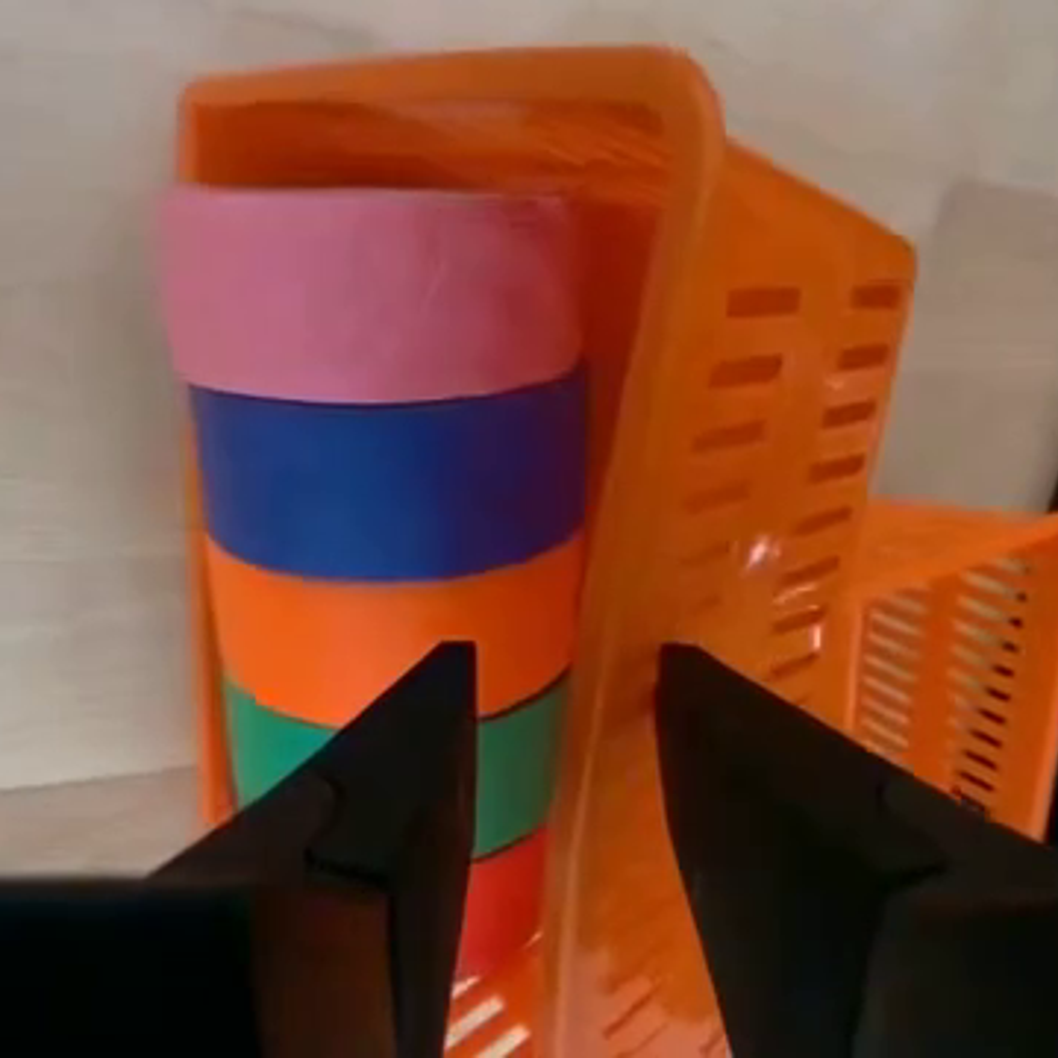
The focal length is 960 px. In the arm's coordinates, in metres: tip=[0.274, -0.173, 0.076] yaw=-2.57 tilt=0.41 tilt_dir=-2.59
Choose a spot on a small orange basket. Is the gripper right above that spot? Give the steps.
Small orange basket: at (727, 383)
Where the gripper would land: (580, 689)
Error right in the image: about 0.016 m
Error up in the image: about 0.035 m
Image right, in the arm's axes = (cos(yaw), sin(yaw)) = (cos(-2.57), sin(-2.57)) = (-0.841, -0.541)
Image up, in the arm's axes = (-sin(yaw), cos(yaw)) = (0.541, -0.841)
Move = error right * image right + error up * image up = 0.016 * (-0.841, -0.541) + 0.035 * (0.541, -0.841) = (0.005, -0.038) m
Target = tip + move = (0.274, -0.173) + (0.005, -0.038) = (0.279, -0.211) m
Length of the move = sqrt(0.005^2 + (-0.038)^2) = 0.038 m
Lined up (within 0.02 m)? 0.038 >= 0.02, so no
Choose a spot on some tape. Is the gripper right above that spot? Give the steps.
Tape: at (371, 504)
Where the gripper would land: (580, 689)
Error right in the image: about -0.018 m
Error up in the image: about 0.019 m
Image right, in the arm's axes = (cos(yaw), sin(yaw)) = (cos(-2.57), sin(-2.57)) = (-0.841, -0.541)
Image up, in the arm's axes = (-sin(yaw), cos(yaw)) = (0.541, -0.841)
Move = error right * image right + error up * image up = -0.018 * (-0.841, -0.541) + 0.019 * (0.541, -0.841) = (0.025, -0.006) m
Target = tip + move = (0.274, -0.173) + (0.025, -0.006) = (0.299, -0.179) m
Length of the move = sqrt(0.025^2 + (-0.006)^2) = 0.026 m
Lined up (within 0.02 m)? 0.026 >= 0.02, so no
